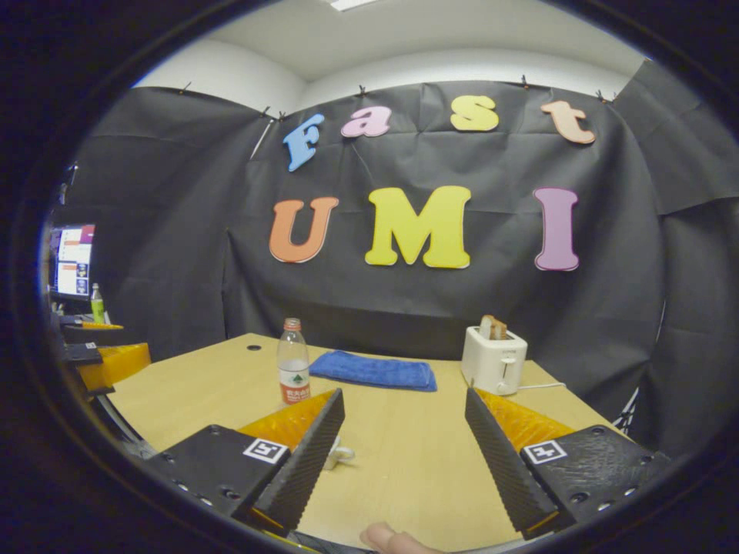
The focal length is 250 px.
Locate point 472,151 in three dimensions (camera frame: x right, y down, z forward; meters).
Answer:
(0.365, -0.543, 0.765)

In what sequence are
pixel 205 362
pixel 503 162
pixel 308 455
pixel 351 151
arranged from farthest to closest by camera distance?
pixel 351 151, pixel 503 162, pixel 205 362, pixel 308 455

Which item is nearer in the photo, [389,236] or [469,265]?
[469,265]

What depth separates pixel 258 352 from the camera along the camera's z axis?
81.3 centimetres

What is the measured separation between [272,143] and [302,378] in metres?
1.45

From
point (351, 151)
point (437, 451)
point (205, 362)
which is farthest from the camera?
point (351, 151)

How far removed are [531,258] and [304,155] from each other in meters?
1.15

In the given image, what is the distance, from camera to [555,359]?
602 mm

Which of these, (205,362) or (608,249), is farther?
(205,362)

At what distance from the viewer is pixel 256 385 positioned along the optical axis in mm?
567

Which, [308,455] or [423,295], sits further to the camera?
[423,295]

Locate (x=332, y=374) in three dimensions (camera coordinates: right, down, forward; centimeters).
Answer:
(-11.1, 30.5, 64.1)

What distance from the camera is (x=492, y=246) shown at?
27.95 inches

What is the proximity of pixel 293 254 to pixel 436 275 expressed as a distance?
1.931 ft

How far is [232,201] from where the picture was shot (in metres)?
1.14

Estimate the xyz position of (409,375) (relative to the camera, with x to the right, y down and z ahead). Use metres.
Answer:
(0.102, 0.313, 0.633)

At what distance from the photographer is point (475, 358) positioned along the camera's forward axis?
56.4 cm

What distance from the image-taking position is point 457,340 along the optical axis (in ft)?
2.49

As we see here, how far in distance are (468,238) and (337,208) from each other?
53.6 centimetres

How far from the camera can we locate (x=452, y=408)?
0.47 metres

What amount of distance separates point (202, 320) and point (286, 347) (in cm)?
88.0

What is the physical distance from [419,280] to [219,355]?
30.62 inches

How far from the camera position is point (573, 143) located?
0.55 metres
